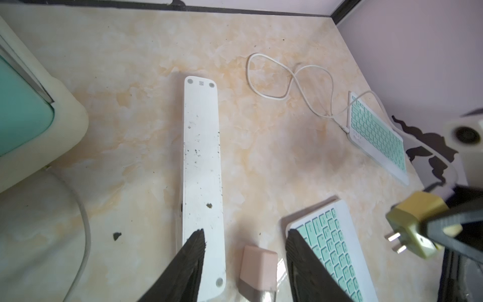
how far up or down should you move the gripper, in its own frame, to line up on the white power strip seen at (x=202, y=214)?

5.0 cm down

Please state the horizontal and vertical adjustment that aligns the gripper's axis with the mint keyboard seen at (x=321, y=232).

12.2 cm right; 14.7 cm down

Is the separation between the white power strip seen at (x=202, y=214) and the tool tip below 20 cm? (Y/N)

Y

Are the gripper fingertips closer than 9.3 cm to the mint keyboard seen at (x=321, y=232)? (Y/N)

N

